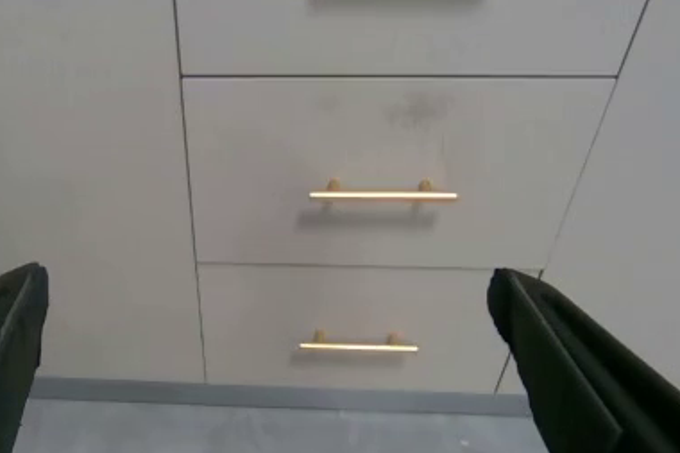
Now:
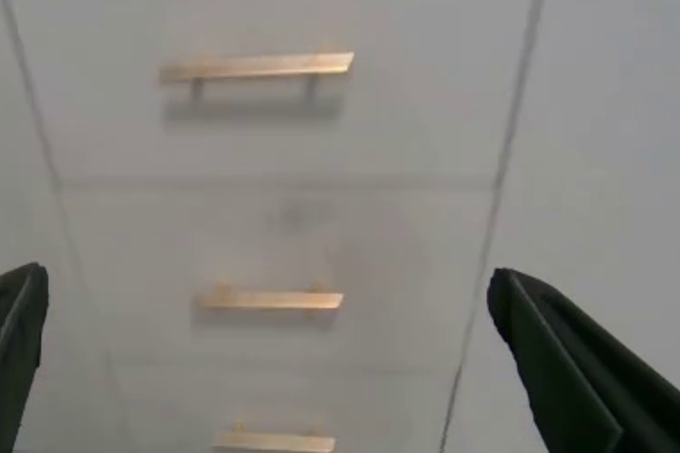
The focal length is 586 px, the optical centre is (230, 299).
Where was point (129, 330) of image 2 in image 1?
[231, 234]
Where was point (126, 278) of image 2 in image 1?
[238, 178]
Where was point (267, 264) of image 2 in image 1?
[382, 160]
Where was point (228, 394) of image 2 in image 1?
[316, 301]
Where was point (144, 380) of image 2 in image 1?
[234, 289]
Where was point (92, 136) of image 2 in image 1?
[233, 24]
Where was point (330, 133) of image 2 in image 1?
[468, 23]
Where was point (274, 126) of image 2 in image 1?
[417, 15]
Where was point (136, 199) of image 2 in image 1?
[266, 92]
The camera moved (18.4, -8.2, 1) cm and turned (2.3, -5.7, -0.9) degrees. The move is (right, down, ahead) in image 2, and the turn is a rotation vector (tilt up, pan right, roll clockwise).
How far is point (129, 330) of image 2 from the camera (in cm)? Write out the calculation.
Match in image 1: (231, 234)
Lens distortion: small
Corrected for the turn = (231, 234) rotated by (-2.3, 5.7, 0.9) degrees = (290, 258)
Parallax in x = 290 - 129 = 161 px
Pixels from centre = 290 - 230 = 60 px
Depth = (focal length * move right - pixels from centre * move ahead) / parallax = (586 * 18.4 - 60 * 1) / 161 = (10782.4 - 60) / 161 = 10722.4 / 161 = 66.6 cm
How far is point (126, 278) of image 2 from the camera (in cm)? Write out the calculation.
Match in image 1: (238, 178)
Lens distortion: small
Corrected for the turn = (238, 178) rotated by (-2.3, 5.7, 0.9) degrees = (298, 202)
Parallax in x = 298 - 126 = 172 px
Pixels from centre = 298 - 230 = 68 px
Depth = (focal length * move right - pixels from centre * move ahead) / parallax = (586 * 18.4 - 68 * 1) / 172 = (10782.4 - 68) / 172 = 10714.4 / 172 = 62.3 cm
